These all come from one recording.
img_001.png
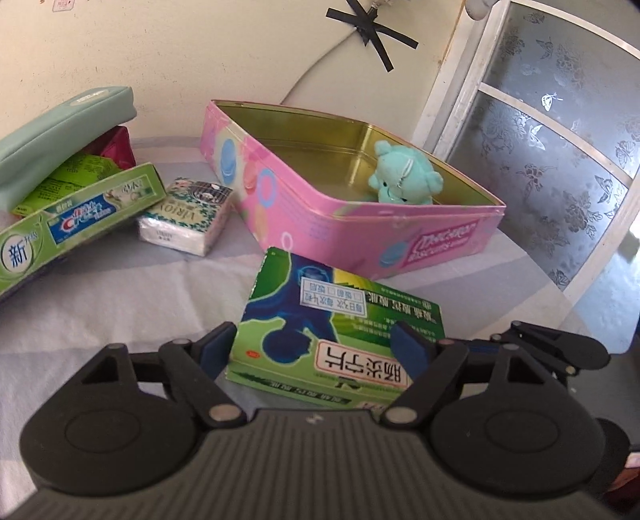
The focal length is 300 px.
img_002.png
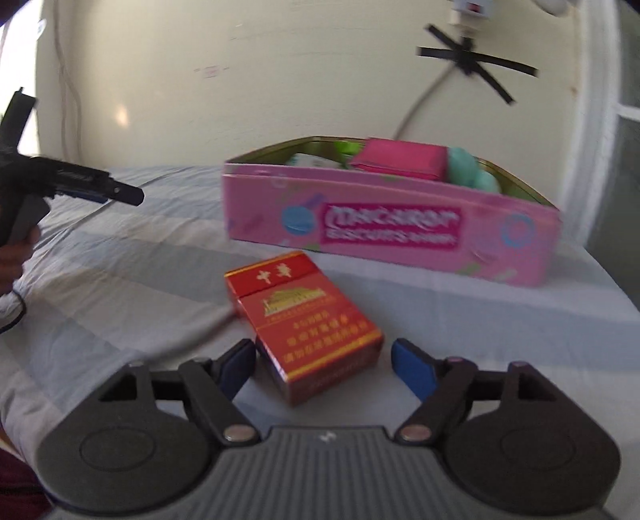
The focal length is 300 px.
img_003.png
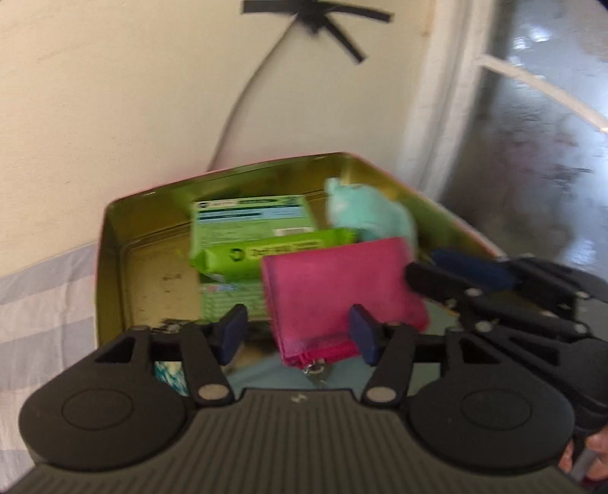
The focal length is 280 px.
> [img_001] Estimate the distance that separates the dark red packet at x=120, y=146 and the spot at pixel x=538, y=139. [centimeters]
69.1 cm
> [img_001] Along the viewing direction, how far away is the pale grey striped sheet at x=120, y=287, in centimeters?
15.4 cm
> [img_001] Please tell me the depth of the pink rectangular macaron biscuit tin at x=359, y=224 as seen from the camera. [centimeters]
17.6 cm
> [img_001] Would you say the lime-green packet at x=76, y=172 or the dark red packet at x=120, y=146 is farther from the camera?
the dark red packet
